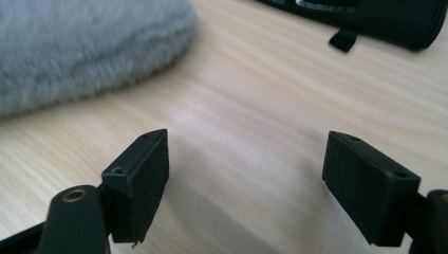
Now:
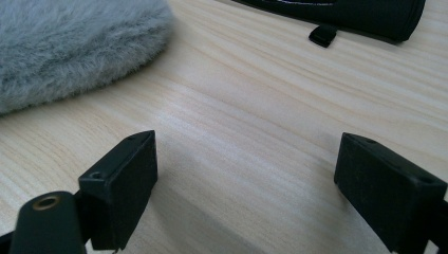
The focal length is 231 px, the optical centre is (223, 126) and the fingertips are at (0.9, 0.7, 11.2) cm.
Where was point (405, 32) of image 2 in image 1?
[425, 40]
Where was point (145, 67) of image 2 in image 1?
[168, 67]
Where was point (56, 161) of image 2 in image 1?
[82, 157]
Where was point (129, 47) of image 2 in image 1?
[157, 48]
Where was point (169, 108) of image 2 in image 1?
[190, 108]
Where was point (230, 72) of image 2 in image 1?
[250, 74]
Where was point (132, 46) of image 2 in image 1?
[160, 47]
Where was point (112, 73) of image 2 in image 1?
[138, 73]
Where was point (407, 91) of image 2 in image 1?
[424, 100]
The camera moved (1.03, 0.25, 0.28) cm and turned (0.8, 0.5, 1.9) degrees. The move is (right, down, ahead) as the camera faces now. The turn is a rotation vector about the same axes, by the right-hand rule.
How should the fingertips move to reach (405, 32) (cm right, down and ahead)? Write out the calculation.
Match in image 1: (425, 40)
Lens distortion: small
Without the rotation = (425, 40) rotated by (-0.8, -0.5, -1.9) degrees = (418, 38)
Shift in x = 418 - 405 = 13 px
Pixels from centre = 418 - 223 = 195 px
Depth = (focal length * move right - pixels from centre * move ahead) / shift = (231 * 1.03 - 195 * 0.28) / 13 = (237.93 - 54.6) / 13 = 183.33 / 13 = 14.1 cm
Right of the camera = (x - centre x) * depth / focal length = (405 - 223) * 14.1 / 231 = 11.1 cm
Down from the camera = (y - centre y) * depth / focal length = (32 - 126) * 14.1 / 231 = -5.7 cm
Offset = (right, down, depth) - fingertips = (11.1, -5.7, 14.1) - (0.9, 0.7, 11.2) = (10.2, -6.4, 2.9) cm
Between the fingers? no
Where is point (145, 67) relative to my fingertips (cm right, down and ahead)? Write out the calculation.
Match in image 1: (168, 67)
Lens distortion: small
Without the rotation = (168, 67) rotated by (-0.8, -0.5, -1.9) degrees = (164, 72)
Shift in x = 164 - 145 = 19 px
Pixels from centre = 164 - 223 = -59 px
Depth = (focal length * move right - pixels from centre * move ahead) / shift = (231 * 1.03 - (-59) * 0.28) / 19 = (237.93 - (-16.52)) / 19 = 254.45 / 19 = 13.4 cm
Right of the camera = (x - centre x) * depth / focal length = (145 - 223) * 13.4 / 231 = -4.5 cm
Down from the camera = (y - centre y) * depth / focal length = (67 - 126) * 13.4 / 231 = -3.4 cm
Offset = (right, down, depth) - fingertips = (-4.5, -3.4, 13.4) - (0.9, 0.7, 11.2) = (-5.4, -4.1, 2.2) cm
Between the fingers? no
